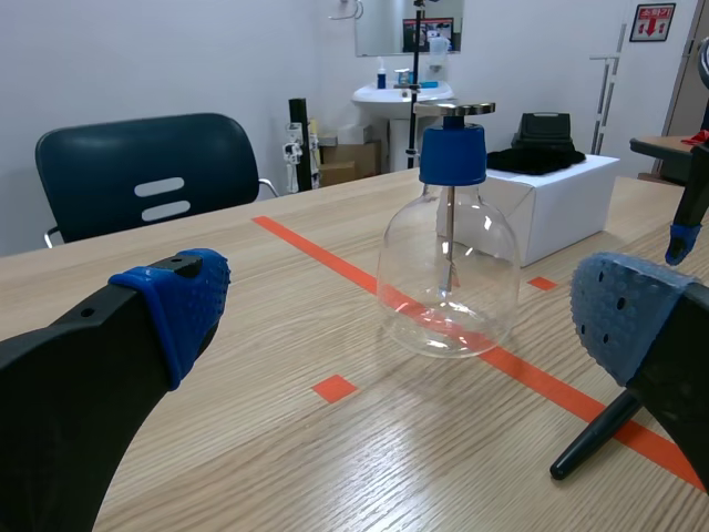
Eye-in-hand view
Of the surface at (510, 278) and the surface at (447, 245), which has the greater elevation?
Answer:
surface at (447, 245)
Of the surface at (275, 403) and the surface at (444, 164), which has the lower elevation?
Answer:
surface at (275, 403)
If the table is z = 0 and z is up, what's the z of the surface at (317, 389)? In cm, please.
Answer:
0.0
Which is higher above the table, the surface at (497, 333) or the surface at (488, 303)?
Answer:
surface at (488, 303)
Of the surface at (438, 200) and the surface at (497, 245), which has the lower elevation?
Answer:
surface at (497, 245)
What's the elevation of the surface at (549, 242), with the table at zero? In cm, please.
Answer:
1.6
